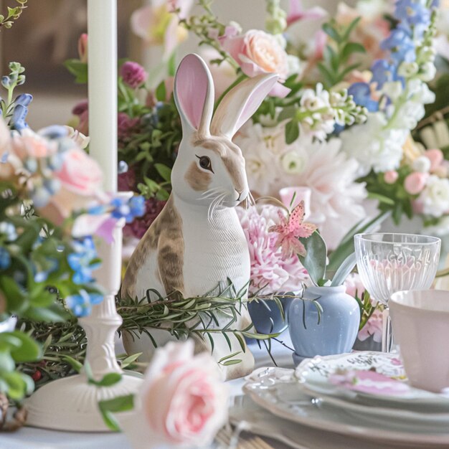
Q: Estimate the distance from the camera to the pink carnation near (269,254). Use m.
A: 1.127 m.
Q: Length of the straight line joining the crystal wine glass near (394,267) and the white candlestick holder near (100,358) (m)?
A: About 0.306 m.
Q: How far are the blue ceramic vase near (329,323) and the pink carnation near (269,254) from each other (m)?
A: About 0.105 m apart.
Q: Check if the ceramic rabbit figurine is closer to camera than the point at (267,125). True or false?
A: True
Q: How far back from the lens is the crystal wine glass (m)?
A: Around 1.064 m.
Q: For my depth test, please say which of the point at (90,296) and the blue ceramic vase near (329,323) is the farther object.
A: That's the blue ceramic vase near (329,323).
